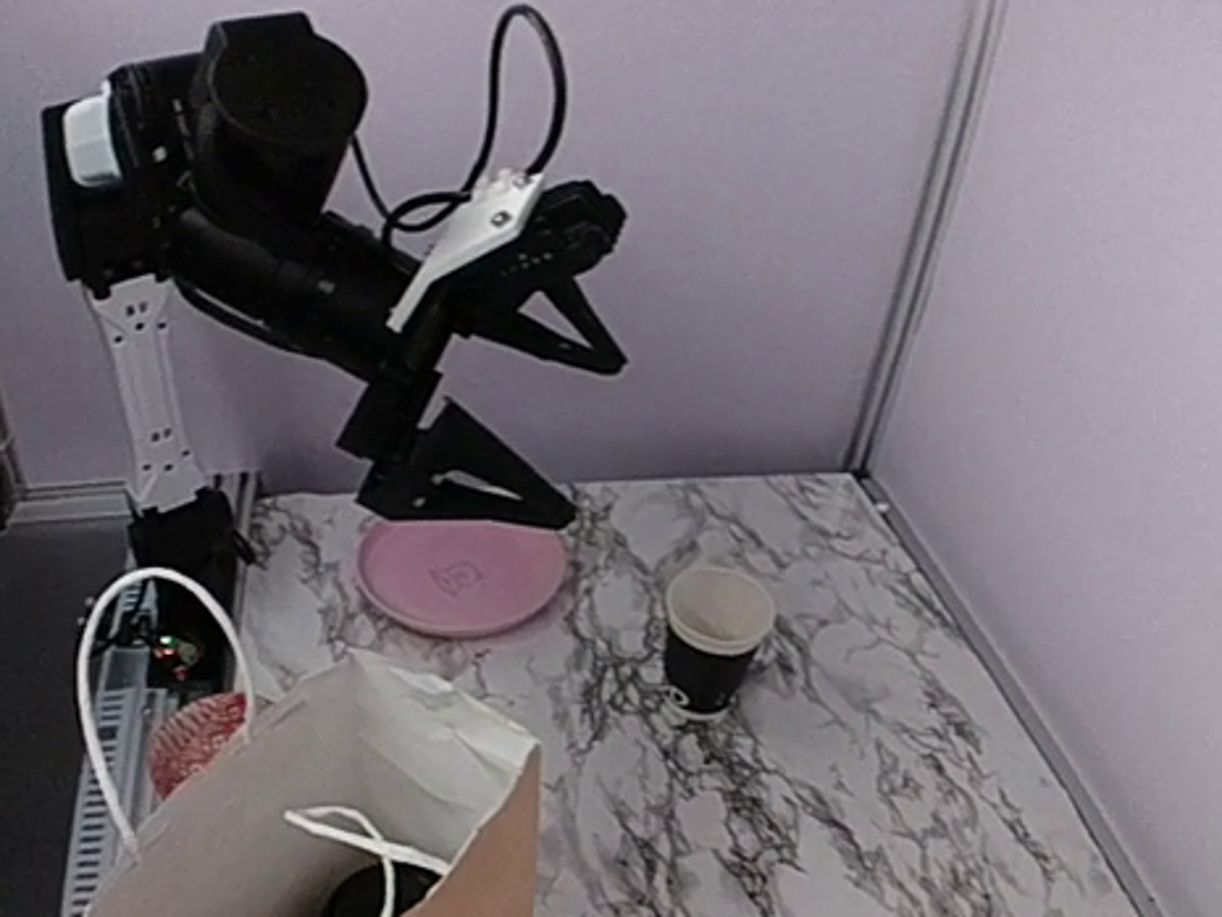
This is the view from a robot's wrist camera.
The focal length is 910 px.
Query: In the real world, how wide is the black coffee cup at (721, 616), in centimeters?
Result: 7.4 cm.
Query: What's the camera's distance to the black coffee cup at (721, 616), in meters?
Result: 0.724 m.
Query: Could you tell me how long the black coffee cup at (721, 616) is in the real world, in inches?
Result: 4.8 in.
